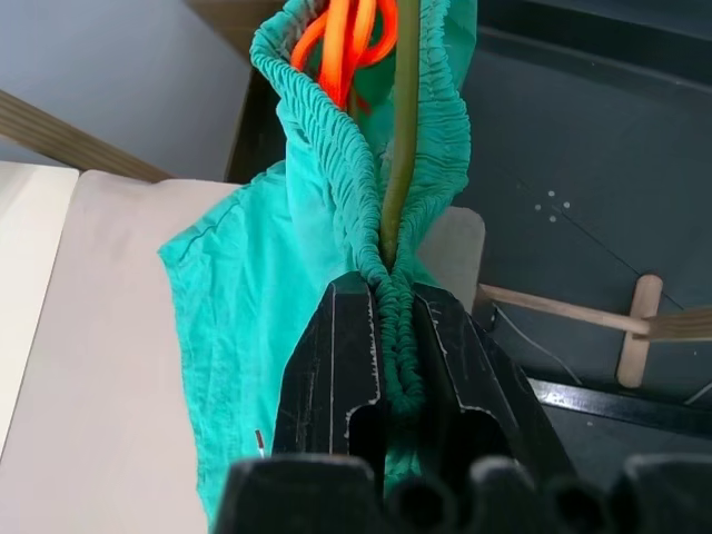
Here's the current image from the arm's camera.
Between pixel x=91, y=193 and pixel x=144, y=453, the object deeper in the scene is pixel x=91, y=193.
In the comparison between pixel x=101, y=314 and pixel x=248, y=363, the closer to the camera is pixel x=248, y=363.
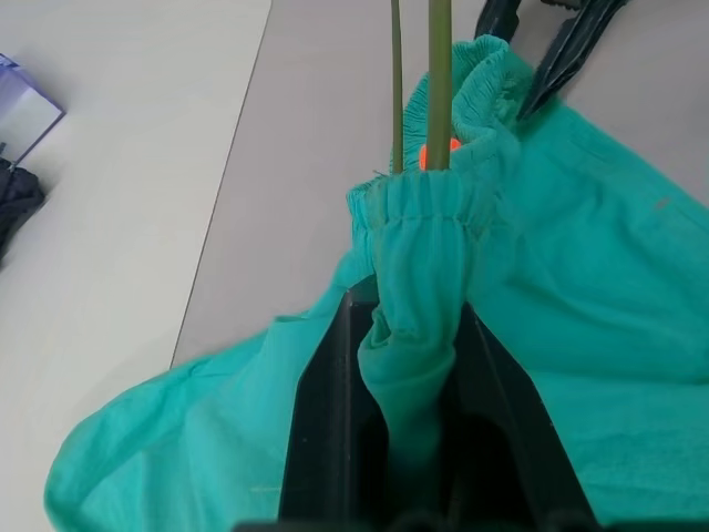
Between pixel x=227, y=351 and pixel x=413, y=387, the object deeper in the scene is pixel x=227, y=351.
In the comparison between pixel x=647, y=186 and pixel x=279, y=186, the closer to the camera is pixel x=647, y=186.
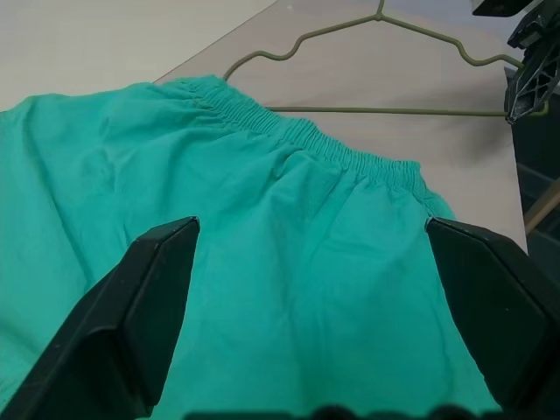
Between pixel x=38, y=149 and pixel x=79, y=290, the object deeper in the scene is pixel x=38, y=149.
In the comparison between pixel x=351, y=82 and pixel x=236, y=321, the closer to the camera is pixel x=236, y=321.
